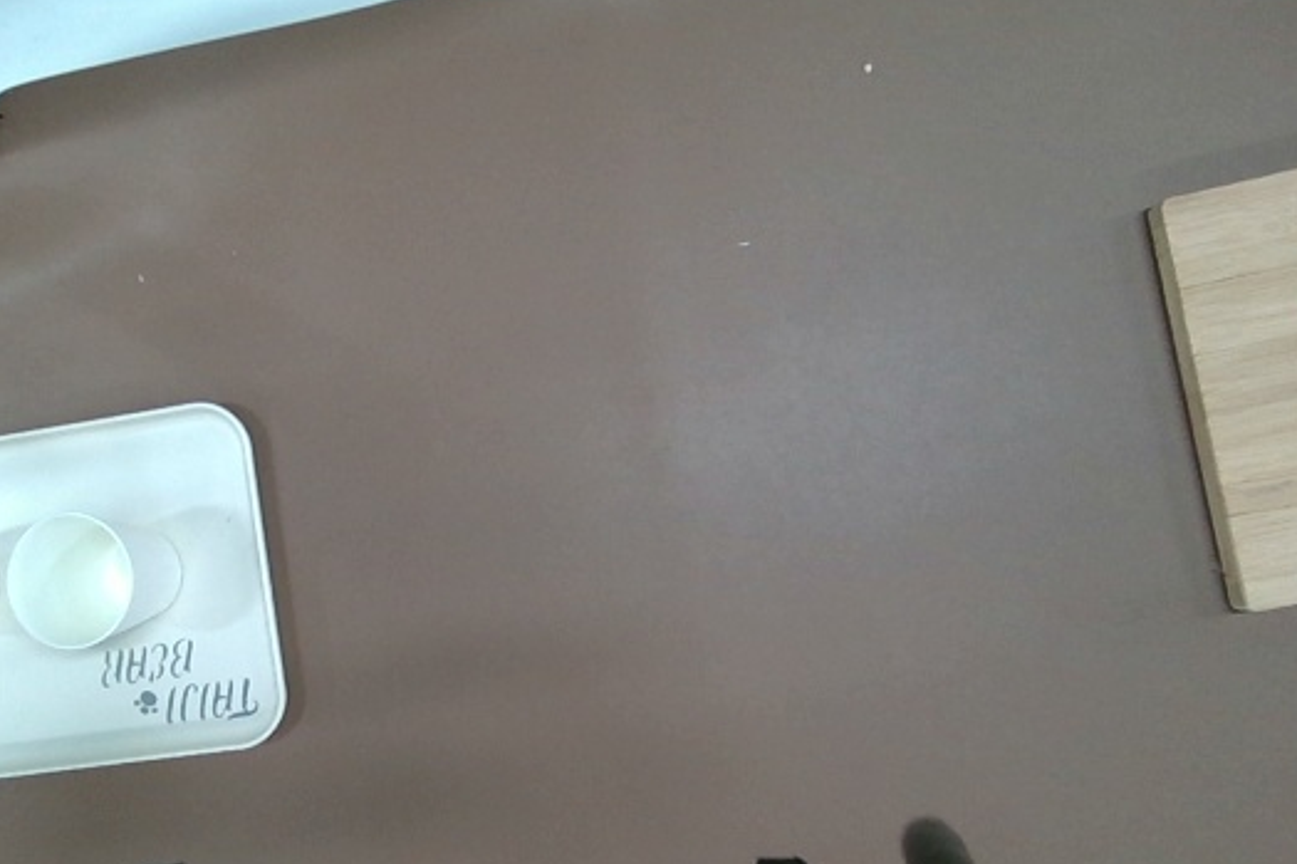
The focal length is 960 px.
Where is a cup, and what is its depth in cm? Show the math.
Pixel: (87, 578)
Opposite edges: (94, 518), (94, 644)
Apparent span = 644 - 518 = 126 px
Real span ~ 7.5 cm
Distance = focal length * real span / apparent span = 960 * 7.5 / 126 = 57.1 cm
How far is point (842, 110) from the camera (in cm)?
57.1
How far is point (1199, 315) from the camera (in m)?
0.535
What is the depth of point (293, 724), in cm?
60.9
